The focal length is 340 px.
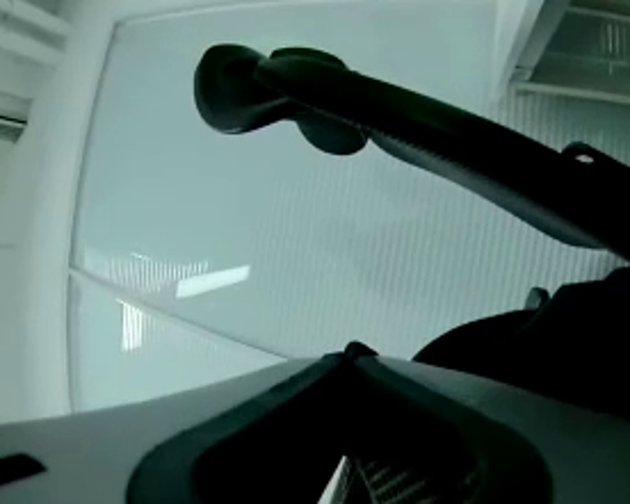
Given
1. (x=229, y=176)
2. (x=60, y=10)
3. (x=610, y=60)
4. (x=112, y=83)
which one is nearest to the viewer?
(x=610, y=60)

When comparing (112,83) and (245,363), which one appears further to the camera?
(112,83)

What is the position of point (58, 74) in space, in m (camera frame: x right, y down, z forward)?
(-1.485, -0.927, 1.554)

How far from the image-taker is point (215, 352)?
124.4cm

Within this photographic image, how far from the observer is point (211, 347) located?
4.104 ft

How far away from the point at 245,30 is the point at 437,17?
0.70 meters

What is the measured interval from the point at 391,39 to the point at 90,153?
1.43 meters

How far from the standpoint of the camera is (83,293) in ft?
4.99

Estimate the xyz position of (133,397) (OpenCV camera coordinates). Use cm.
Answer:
(-79.5, 66.2, 144.2)

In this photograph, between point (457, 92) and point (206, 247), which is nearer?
point (457, 92)

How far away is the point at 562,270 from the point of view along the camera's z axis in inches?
32.15

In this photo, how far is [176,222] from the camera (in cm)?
126.5

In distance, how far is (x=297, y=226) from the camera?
1085 mm

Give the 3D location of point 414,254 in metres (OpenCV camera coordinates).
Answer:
(0.281, 0.011, 0.962)

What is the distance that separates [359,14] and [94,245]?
1.47 m

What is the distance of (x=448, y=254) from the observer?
927 millimetres

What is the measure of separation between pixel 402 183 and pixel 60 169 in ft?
5.54

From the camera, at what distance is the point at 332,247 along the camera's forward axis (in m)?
1.05

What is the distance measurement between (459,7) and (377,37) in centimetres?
28.1

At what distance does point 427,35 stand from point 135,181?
1.24 m

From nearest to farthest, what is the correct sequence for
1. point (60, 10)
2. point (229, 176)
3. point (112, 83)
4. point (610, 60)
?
point (610, 60) < point (229, 176) < point (112, 83) < point (60, 10)

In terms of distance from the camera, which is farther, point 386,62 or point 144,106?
point 144,106

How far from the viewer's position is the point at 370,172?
986 mm
